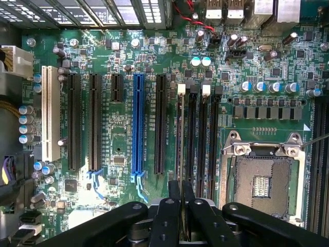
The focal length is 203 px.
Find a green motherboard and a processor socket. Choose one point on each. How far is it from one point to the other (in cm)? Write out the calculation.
Green motherboard: pixel (123, 155), depth ≈ 19.3 cm
Processor socket: pixel (261, 184), depth ≈ 18.6 cm
Difference in the image plane ≈ 13.1 cm
Depth difference = 19.3 - 18.6 = 0.7 cm
Straight-line distance = √(difference in the image plane² + depth difference²) = √(13.1² + 0.7²) = 13.1 cm
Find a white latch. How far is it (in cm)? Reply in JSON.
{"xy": [181, 88], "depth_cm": 16.9}
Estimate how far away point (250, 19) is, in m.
0.16
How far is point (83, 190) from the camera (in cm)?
19.7
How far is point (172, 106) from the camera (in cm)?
18.7
